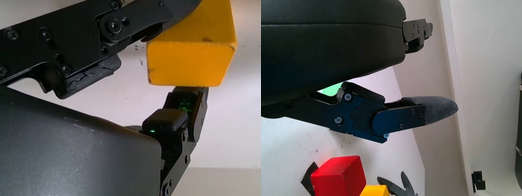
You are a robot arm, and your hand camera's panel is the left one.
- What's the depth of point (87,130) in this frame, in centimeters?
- About 7 centimeters.
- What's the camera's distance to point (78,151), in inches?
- About 3 inches.
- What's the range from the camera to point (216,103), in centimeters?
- About 30 centimeters.
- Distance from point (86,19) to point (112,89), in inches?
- About 8 inches.
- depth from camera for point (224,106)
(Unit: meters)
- About 0.31 meters.
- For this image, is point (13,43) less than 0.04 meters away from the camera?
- No.
